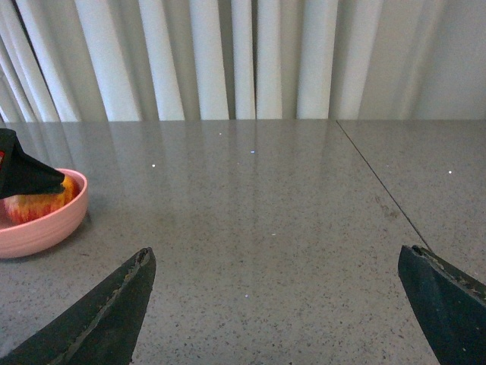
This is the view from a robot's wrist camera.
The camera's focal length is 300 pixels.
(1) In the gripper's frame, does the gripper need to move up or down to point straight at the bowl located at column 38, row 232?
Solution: down
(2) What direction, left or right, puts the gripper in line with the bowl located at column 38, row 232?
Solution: left
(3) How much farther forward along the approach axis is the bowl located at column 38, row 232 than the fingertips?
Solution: 5.8 inches
